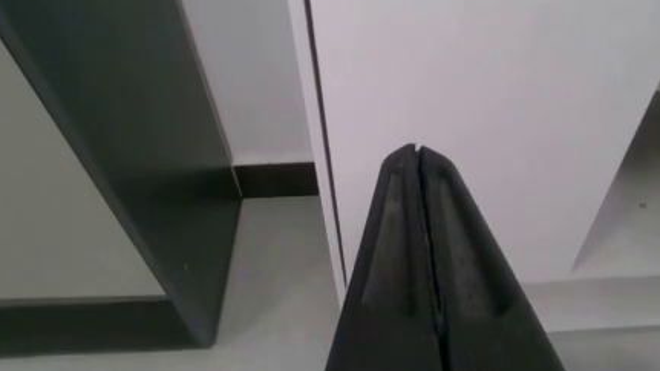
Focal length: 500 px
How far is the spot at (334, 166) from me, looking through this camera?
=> 48.6 centimetres.
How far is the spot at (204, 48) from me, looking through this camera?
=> 71.9 centimetres.
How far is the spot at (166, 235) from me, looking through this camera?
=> 61.2 centimetres.
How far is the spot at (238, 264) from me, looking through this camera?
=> 82.8 centimetres.
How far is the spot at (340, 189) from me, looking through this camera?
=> 50.8 centimetres.
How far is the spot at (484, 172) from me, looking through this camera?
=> 47.6 centimetres.
